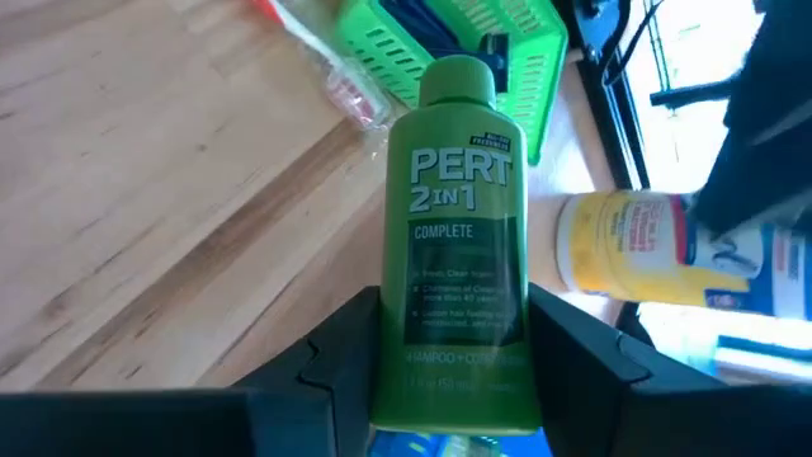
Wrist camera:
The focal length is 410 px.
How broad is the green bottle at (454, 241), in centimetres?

3.3 cm

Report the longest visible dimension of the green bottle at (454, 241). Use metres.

0.088 m

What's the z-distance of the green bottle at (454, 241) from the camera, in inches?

3.5 in

